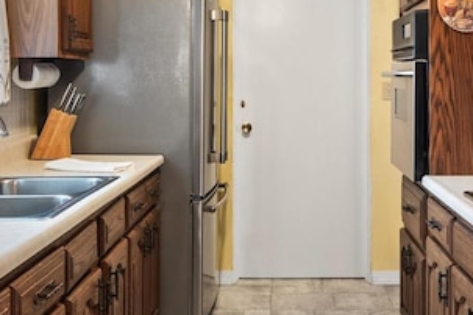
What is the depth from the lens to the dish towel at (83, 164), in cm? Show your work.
Edge pixels: (45, 163), (130, 168)
Actual span parallel to the image plane ~ 34.9 cm
Span in pixels = sqrt((130 - 45)**2 + (168 - 163)**2) = 85 px
Focal length ~ 690 px
Depth = focal length * actual span / span in pixels = 690 * 34.9 / 85 = 283.3 cm
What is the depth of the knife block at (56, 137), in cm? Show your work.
Edge pixels: (60, 109), (43, 160)
Actual span parallel to the image plane ~ 24.8 cm
Span in pixels = sqrt((60 - 43)**2 + (160 - 109)**2) = 54 px
Depth = focal length * actual span / span in pixels = 690 * 24.8 / 54 = 316.9 cm
